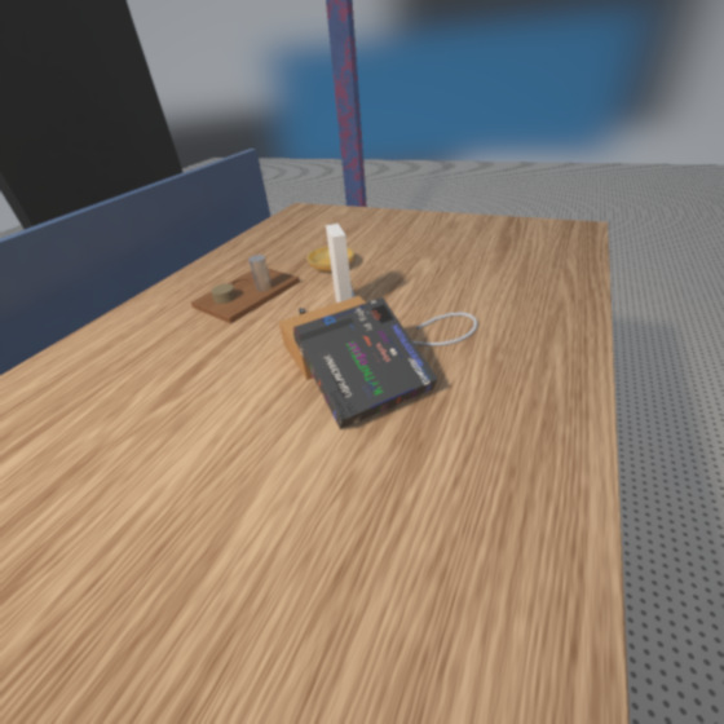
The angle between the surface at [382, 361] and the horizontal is 22 deg.
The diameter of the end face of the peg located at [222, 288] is 38 mm.
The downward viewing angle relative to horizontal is 38 deg.
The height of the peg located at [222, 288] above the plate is 19 mm.
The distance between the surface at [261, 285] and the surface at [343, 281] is 172 mm.
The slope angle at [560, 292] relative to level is 0 deg.
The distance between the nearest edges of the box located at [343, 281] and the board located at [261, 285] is 105 mm.
